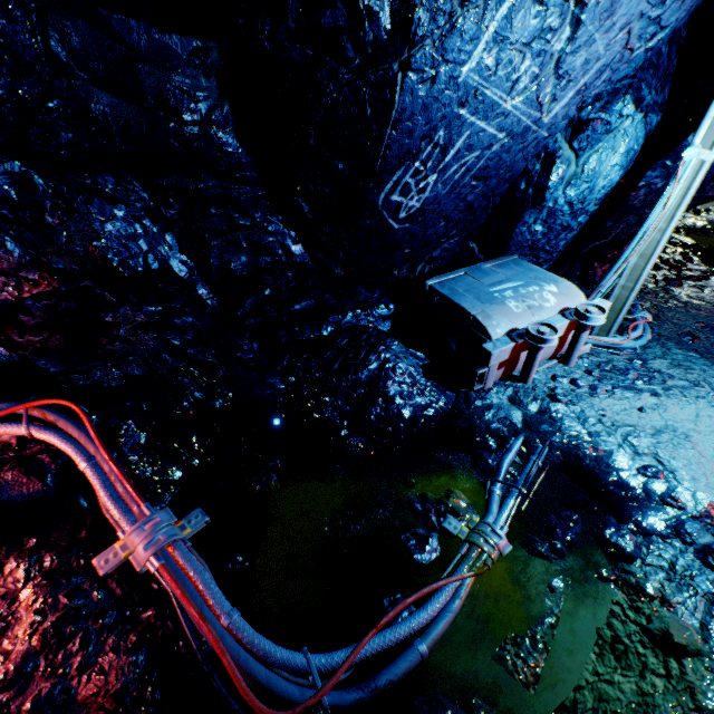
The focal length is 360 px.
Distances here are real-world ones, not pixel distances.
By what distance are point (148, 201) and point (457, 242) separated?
3.43 metres

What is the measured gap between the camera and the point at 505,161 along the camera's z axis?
3.55 meters

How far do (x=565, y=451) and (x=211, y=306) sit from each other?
346cm

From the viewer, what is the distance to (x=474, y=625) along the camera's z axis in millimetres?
1848

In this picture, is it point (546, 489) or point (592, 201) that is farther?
point (592, 201)

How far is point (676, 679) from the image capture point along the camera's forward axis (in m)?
1.63

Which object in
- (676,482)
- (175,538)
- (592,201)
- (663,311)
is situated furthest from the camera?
(663,311)

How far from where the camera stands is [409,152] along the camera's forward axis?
3.02m

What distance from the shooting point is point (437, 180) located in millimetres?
3434

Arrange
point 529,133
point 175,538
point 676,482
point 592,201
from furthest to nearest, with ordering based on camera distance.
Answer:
point 592,201
point 529,133
point 676,482
point 175,538

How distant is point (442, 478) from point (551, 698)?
1259 millimetres

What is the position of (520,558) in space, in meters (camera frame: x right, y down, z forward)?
(0.99, 1.22, 2.15)

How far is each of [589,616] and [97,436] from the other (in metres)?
2.94

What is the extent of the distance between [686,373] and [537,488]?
97.4 inches

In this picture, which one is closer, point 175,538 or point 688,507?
point 175,538

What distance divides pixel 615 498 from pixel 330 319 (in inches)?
109

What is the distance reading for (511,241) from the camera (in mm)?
4238

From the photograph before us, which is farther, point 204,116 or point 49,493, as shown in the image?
point 204,116

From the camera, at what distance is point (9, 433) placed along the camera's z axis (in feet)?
6.83

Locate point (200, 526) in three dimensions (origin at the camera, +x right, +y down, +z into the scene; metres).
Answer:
(-0.91, 0.98, 2.08)

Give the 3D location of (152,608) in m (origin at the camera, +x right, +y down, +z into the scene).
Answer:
(-1.01, 1.24, 1.76)

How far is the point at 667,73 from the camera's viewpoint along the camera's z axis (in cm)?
329

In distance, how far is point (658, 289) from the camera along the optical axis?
19.4ft
